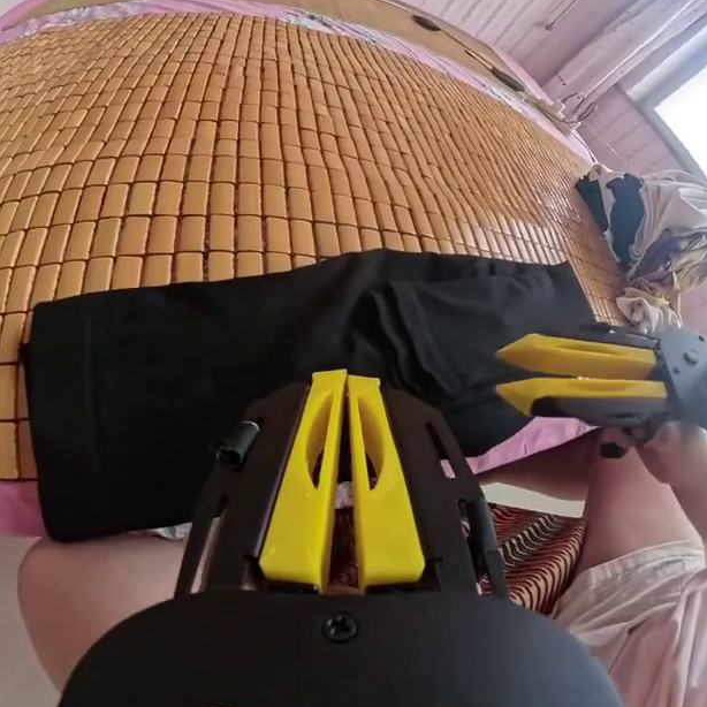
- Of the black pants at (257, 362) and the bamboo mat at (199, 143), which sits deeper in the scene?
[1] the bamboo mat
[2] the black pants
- [1] the bamboo mat
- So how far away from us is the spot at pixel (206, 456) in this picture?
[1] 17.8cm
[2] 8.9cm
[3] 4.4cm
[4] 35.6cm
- [1] 17.8cm
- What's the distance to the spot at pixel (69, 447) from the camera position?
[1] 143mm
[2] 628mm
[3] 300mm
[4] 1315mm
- [1] 143mm
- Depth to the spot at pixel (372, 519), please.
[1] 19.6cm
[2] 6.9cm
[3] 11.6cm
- [2] 6.9cm
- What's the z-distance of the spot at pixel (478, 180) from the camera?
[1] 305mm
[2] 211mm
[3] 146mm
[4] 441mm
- [4] 441mm
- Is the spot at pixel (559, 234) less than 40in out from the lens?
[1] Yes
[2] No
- [1] Yes
